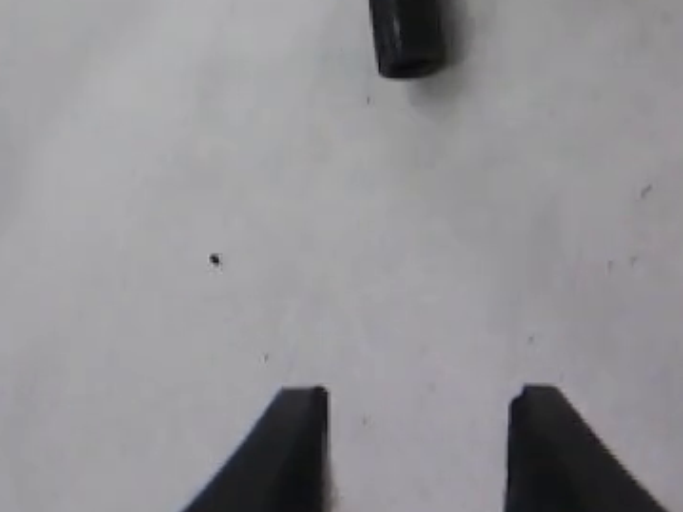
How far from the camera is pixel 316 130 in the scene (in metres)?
0.259

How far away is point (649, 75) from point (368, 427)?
0.112 metres

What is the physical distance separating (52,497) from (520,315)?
17.0cm

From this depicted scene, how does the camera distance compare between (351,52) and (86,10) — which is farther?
(86,10)

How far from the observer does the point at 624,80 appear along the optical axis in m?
0.209

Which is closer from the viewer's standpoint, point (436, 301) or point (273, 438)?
point (273, 438)

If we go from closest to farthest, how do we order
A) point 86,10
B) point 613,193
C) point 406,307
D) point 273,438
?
point 273,438 < point 613,193 < point 406,307 < point 86,10

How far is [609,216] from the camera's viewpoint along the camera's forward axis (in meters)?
0.209

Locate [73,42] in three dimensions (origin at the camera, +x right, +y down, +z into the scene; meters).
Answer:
(-0.091, -0.073, 0.322)

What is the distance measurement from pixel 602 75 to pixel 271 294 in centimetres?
10.9

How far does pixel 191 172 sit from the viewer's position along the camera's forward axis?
28.5 cm

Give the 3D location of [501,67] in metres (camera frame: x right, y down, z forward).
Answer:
(0.040, -0.047, 0.228)

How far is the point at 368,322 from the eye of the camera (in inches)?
9.64

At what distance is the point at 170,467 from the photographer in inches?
11.04

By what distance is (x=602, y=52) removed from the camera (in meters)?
0.213

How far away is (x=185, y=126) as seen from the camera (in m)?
0.288

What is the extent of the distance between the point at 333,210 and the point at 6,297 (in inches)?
5.37

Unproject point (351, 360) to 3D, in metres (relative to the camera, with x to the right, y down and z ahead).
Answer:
(0.003, 0.027, 0.247)

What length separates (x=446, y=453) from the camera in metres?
0.229

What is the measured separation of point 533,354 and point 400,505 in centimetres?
5.2

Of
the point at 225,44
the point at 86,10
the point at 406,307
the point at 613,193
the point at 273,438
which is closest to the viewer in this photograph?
the point at 273,438

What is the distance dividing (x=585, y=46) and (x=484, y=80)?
2.7cm
